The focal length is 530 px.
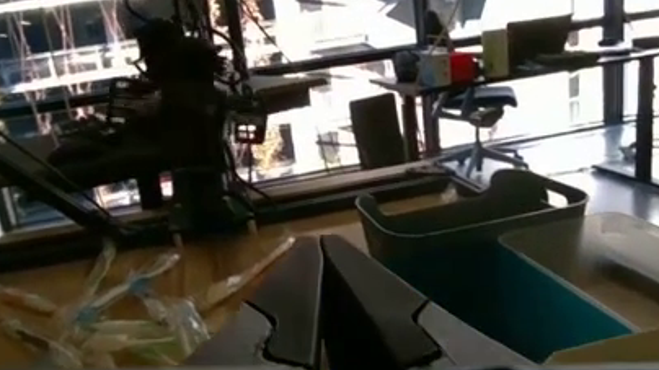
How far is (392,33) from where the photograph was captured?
380.3 cm

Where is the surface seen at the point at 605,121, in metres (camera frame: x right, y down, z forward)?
(2.118, -0.498, 4.286)

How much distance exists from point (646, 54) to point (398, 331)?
3145 mm

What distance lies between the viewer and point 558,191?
56.7 cm

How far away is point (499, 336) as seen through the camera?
18.18 inches

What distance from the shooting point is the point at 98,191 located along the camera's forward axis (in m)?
1.055

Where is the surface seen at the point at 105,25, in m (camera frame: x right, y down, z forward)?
(-1.467, -1.045, 3.281)

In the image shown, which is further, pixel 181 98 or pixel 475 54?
pixel 475 54

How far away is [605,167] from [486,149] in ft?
2.406

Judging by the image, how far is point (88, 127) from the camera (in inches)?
47.71

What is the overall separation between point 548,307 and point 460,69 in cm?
222.3

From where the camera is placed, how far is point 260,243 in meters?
0.702

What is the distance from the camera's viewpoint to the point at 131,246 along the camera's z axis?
72.6 cm

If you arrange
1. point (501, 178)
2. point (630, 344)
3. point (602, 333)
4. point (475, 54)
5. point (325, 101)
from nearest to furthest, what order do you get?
point (630, 344), point (602, 333), point (501, 178), point (475, 54), point (325, 101)

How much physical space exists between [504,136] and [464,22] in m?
0.916

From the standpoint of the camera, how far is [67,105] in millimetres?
3347

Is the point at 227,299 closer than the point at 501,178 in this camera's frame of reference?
Yes

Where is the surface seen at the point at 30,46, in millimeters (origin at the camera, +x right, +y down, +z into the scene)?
(-1956, -905, 3228)

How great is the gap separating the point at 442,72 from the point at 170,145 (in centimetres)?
197.0

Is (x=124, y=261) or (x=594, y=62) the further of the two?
(x=594, y=62)

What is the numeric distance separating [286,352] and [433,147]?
3951mm

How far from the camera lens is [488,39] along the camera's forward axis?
2603mm

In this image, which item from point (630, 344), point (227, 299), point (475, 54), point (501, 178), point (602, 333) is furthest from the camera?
point (475, 54)
